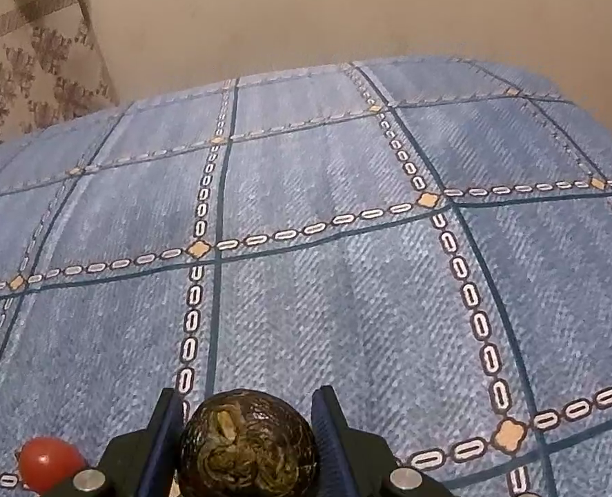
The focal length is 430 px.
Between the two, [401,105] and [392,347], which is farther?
[401,105]

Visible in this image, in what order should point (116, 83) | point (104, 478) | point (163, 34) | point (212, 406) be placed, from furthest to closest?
point (116, 83), point (163, 34), point (212, 406), point (104, 478)

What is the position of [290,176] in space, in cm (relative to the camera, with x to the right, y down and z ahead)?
(-0.9, -4.5, 26.5)

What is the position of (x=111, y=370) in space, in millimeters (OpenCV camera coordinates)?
(-88, 55, 173)

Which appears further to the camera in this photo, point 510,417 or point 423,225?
point 423,225

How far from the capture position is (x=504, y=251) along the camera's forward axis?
0.192 metres

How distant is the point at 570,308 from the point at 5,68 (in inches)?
36.92

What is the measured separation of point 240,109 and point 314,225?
0.191 m

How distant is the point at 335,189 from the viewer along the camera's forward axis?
0.810ft

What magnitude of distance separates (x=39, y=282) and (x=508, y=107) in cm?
36.0

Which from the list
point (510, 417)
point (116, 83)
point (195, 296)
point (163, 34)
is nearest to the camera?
point (510, 417)

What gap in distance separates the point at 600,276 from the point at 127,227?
269 millimetres

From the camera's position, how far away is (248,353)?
0.174 metres

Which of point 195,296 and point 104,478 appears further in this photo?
point 195,296

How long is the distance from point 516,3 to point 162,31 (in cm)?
89.4

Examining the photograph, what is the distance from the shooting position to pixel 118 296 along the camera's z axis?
0.208 m

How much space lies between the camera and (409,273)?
19.2cm

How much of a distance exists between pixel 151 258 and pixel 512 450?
0.200 m

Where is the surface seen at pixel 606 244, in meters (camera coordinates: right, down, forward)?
(0.164, -0.007, 0.189)

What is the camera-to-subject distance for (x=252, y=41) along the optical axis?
95.1cm

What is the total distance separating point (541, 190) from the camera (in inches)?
8.79

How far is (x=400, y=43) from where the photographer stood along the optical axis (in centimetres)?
95.1

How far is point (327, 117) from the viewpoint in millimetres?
325
